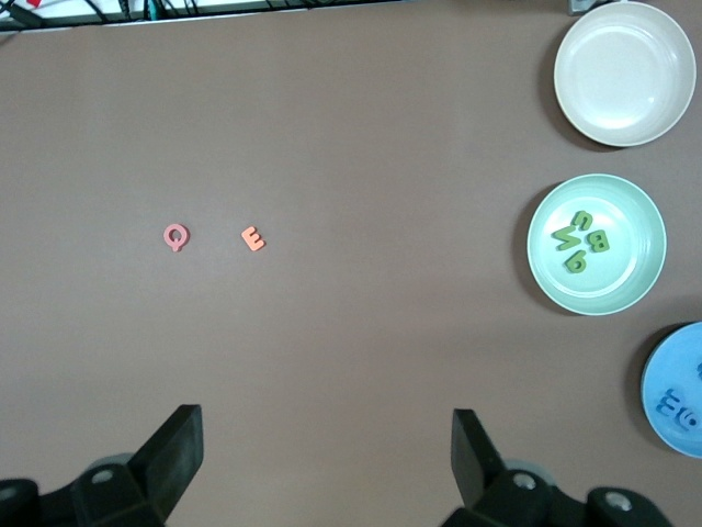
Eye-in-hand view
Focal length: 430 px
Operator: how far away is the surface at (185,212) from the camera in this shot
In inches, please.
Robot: Estimated at 24.1 inches.
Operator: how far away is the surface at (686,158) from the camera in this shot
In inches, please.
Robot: Estimated at 24.3 inches.
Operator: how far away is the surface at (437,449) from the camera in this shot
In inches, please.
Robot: Estimated at 24.5 inches.
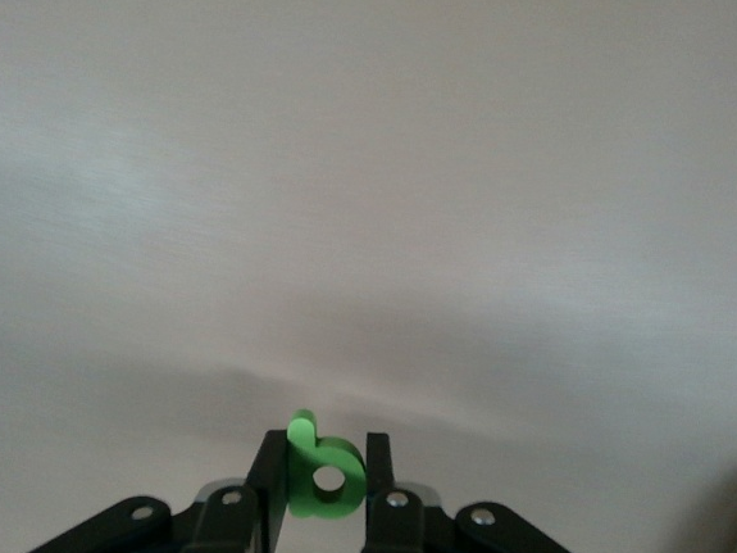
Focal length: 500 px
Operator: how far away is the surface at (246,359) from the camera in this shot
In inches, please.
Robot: Estimated at 7.8 inches.
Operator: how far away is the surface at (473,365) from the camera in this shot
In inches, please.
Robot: Estimated at 8.2 inches.
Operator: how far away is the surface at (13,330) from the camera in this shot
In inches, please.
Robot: Estimated at 7.5 inches.
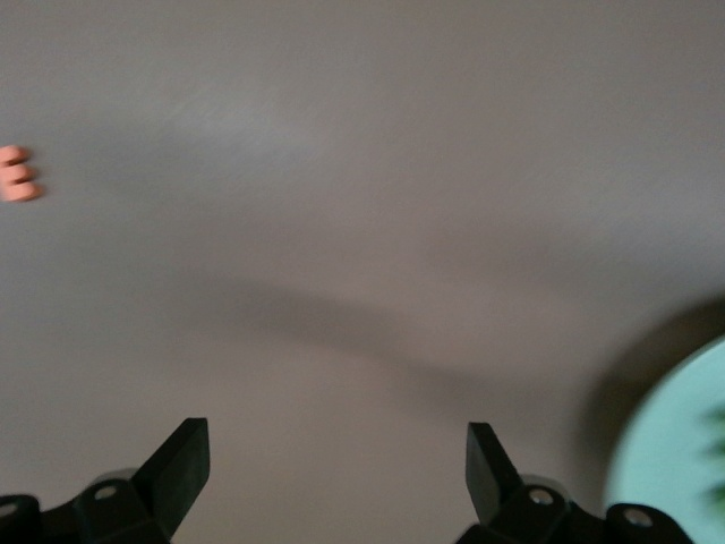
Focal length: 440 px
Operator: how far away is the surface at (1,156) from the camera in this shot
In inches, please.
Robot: Estimated at 10.6 inches.
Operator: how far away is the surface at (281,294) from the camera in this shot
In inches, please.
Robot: Estimated at 10.4 inches.
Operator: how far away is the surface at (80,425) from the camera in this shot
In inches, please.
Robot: Estimated at 11.8 inches.
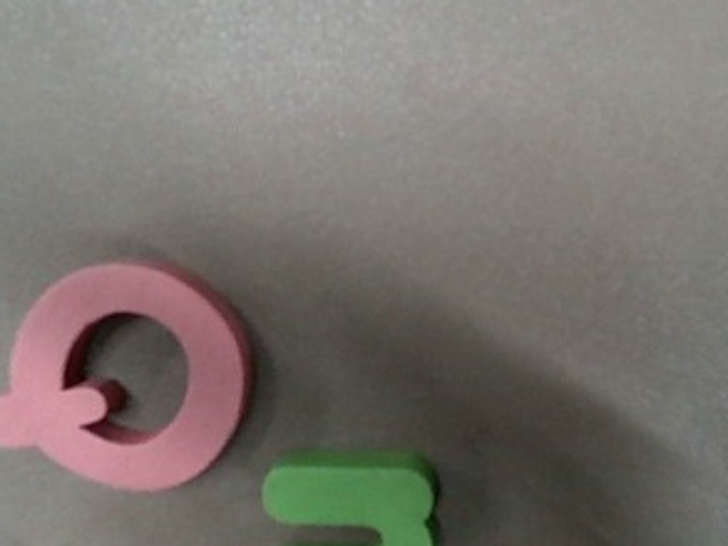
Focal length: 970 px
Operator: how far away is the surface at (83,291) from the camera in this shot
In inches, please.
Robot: Estimated at 5.3 inches.
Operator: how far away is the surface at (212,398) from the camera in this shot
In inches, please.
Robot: Estimated at 5.3 inches.
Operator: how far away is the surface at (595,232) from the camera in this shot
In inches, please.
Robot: Estimated at 5.3 inches.
